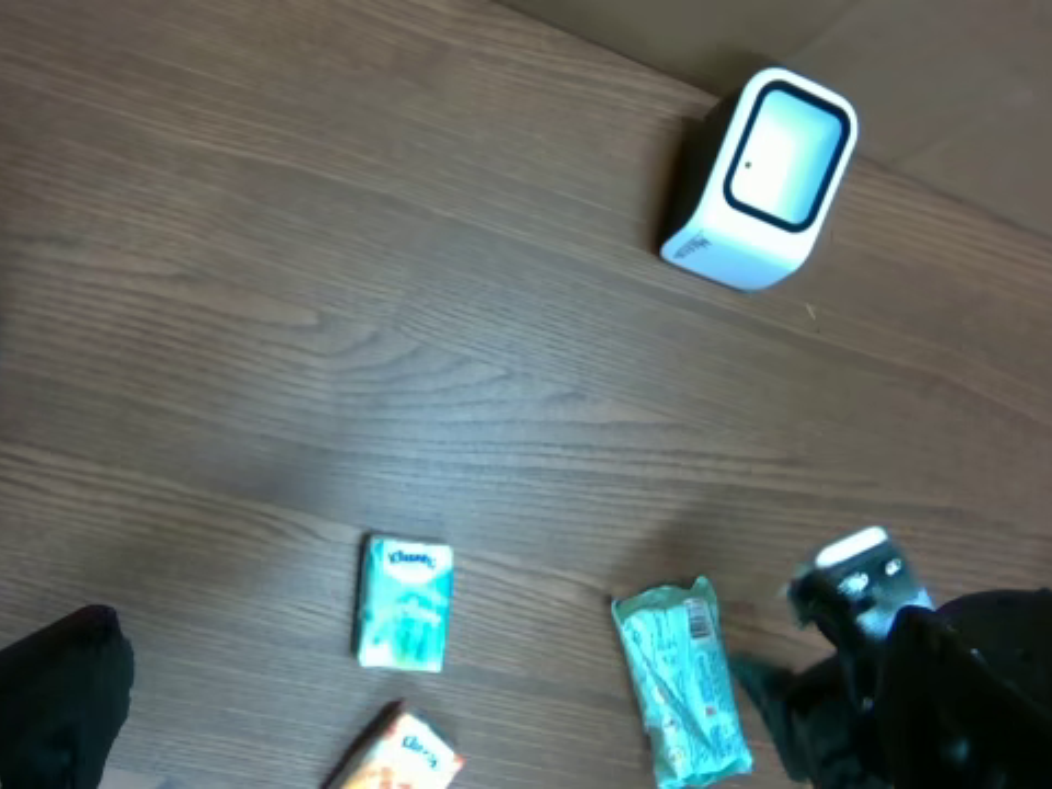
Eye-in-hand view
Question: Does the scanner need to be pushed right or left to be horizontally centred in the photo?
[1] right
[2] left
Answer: 2

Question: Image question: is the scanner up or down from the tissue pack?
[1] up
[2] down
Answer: 1

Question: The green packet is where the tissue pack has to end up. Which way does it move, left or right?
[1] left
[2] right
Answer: 2

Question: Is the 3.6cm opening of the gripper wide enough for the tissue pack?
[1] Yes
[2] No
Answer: 2

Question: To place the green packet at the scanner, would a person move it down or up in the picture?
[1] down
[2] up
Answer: 2

